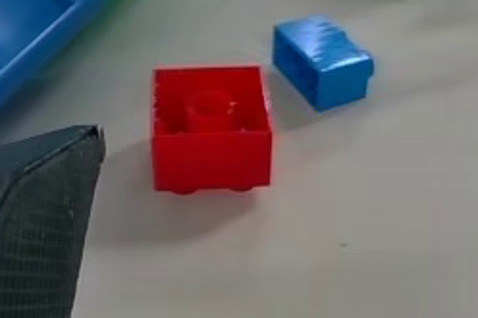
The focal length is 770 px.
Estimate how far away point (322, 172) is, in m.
0.22
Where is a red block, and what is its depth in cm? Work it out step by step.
Position in the image: (211, 110)
Edge pixels: (210, 69), (214, 188)
Size in the image = sqrt((214 - 210)^2 + (188 - 69)^2) = 119 px
True size: about 3.3 cm
Depth = focal length * true size / size in the image = 770 * 3.3 / 119 = 21.4 cm
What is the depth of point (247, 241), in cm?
19.5
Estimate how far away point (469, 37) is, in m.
0.28
